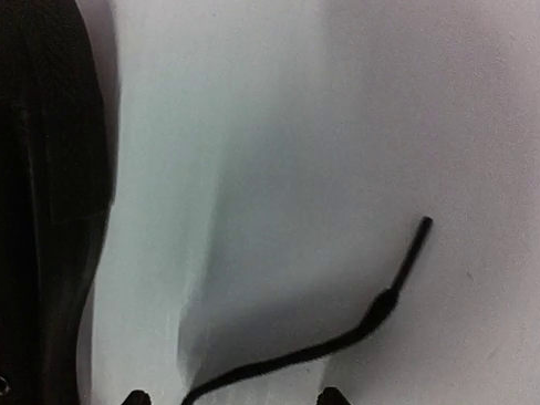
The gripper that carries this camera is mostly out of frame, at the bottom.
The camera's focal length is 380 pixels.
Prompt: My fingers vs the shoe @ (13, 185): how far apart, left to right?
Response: 5.9 centimeters left

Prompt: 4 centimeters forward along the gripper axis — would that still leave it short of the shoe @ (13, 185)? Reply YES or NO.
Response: NO

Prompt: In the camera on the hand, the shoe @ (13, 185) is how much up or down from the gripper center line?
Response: 5.5 centimeters up

